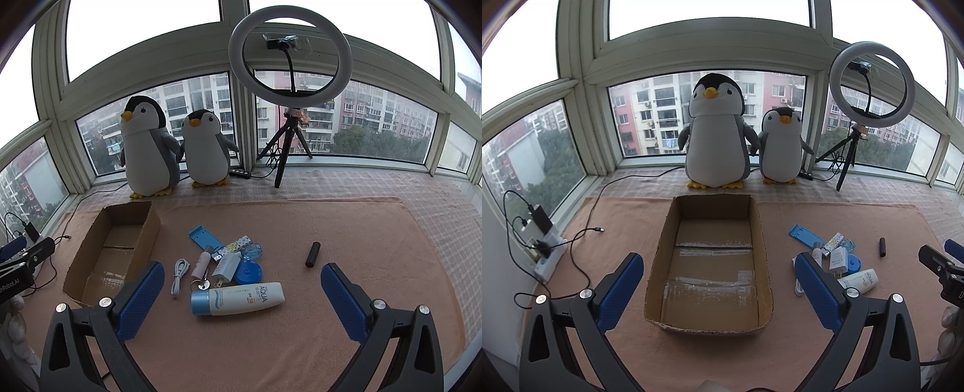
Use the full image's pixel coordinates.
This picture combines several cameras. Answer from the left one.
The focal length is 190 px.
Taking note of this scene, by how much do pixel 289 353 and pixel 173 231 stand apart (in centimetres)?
33.6

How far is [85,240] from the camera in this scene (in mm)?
307

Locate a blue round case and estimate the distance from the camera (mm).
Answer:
[248, 271], 300 mm

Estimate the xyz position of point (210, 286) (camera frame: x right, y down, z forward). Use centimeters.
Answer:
(-5.3, 13.2, 29.7)

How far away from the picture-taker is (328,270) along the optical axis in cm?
9.4

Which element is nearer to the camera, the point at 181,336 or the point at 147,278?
the point at 147,278

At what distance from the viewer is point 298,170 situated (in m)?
0.562

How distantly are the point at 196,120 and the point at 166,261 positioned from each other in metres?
0.331

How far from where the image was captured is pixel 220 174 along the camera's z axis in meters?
0.505

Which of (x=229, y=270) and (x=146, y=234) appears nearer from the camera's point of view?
(x=229, y=270)

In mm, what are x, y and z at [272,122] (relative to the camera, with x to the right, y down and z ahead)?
(91, -266, 521)

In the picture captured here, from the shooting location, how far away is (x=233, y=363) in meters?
0.196

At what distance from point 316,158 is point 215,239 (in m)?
0.435

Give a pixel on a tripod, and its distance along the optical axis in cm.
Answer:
[288, 131], 44.1 cm

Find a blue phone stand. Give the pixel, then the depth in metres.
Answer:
(205, 238), 0.374 metres

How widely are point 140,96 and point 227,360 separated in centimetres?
61.4

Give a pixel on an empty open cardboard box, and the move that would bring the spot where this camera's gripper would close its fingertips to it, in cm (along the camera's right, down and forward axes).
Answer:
(145, 238), offset (-18.9, 2.0, 19.5)

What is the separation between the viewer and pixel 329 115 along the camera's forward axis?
1.639 feet

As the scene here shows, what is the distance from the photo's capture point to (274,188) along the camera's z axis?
0.496 meters

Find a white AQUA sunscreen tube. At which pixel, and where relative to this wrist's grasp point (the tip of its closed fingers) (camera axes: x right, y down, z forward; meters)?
(241,298), offset (-0.002, 0.095, 0.122)

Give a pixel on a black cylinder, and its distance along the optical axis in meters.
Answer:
[312,254], 0.313 meters

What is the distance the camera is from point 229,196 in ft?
1.590
